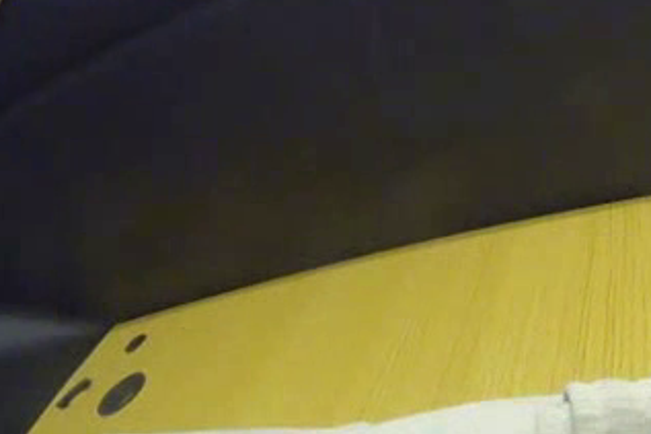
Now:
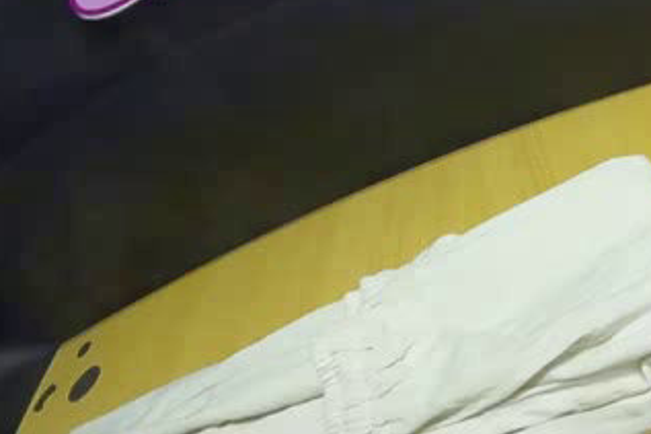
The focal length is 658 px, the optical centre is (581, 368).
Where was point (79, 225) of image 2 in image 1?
[150, 185]
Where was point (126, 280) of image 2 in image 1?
[203, 270]
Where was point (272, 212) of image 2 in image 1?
[422, 220]
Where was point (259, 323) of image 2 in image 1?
[373, 387]
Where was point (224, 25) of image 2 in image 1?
out of view
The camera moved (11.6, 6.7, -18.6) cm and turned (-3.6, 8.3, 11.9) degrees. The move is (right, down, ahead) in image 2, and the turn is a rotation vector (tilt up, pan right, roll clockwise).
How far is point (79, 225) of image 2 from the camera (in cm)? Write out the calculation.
In image 1: (150, 185)
Lens distortion: too large to triangulate
Depth by eye ~ 54.0 cm
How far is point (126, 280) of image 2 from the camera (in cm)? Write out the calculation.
In image 1: (203, 270)
Lens distortion: too large to triangulate
Depth by eye ~ 63.1 cm
